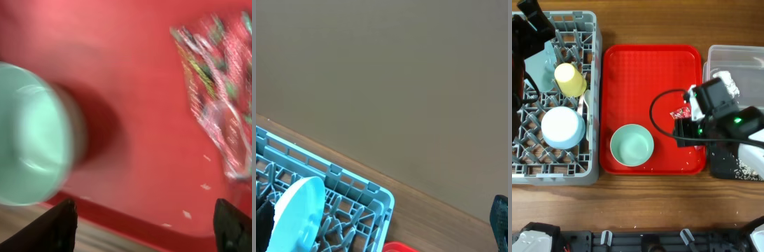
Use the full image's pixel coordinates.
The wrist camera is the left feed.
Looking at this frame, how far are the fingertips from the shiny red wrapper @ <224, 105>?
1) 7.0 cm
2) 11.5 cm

2

